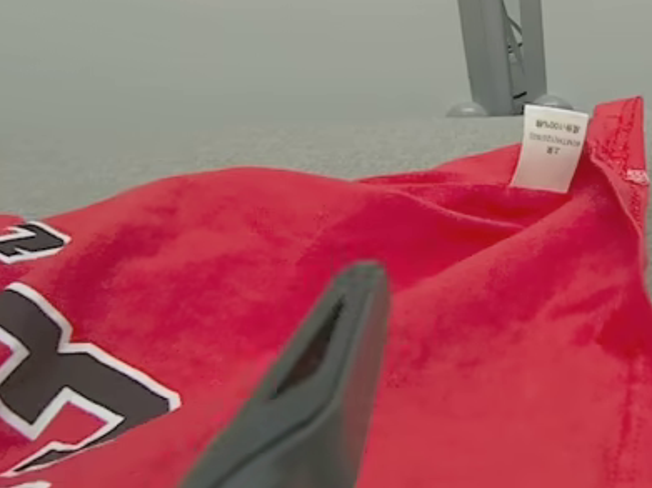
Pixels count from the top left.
[request] Report the depth value at the spot at pixel (x=19, y=355).
[reply] It's about 24.4 centimetres away.
[request] How far from the camera would you say the spot at pixel (x=25, y=29) is?
[reply] About 78.9 centimetres.
[request] i need the depth for the spot at pixel (x=552, y=278)
[reply] About 25.5 centimetres.
[request] Please determine whether the spot at pixel (x=79, y=75) is closer to the camera than the spot at pixel (x=277, y=393). Yes or no?
[reply] no
[request] How far does the spot at pixel (x=79, y=75) sit from the spot at pixel (x=277, y=393)?
[reply] My estimate is 75.8 centimetres.
[request] Where along the depth axis is the spot at pixel (x=74, y=120), counting from the camera?
[reply] 82.7 centimetres.
[request] If I'm looking through this camera, how far away is the spot at pixel (x=587, y=437)?
[reply] Approximately 20.6 centimetres.
